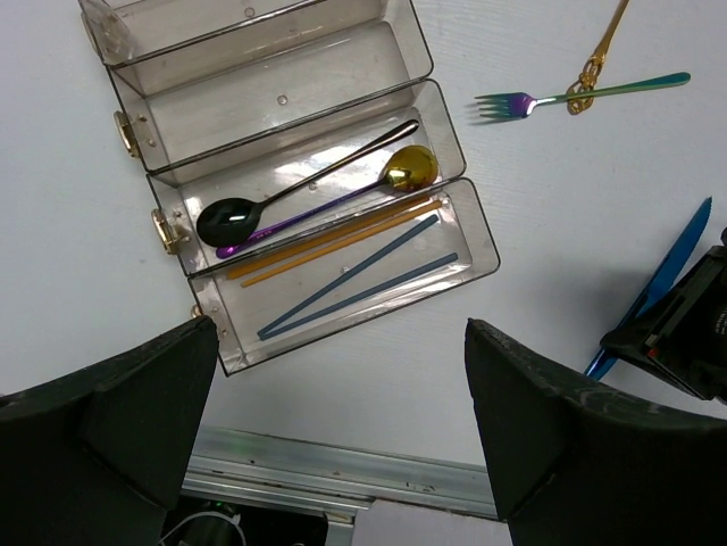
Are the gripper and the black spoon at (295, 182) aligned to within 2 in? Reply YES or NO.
NO
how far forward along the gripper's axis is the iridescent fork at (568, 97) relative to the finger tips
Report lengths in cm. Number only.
30.0
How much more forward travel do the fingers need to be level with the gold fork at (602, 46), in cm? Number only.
33.9
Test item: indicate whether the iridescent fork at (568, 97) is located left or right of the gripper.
right
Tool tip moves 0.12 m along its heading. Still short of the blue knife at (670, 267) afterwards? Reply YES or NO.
YES
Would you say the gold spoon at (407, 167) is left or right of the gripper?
right
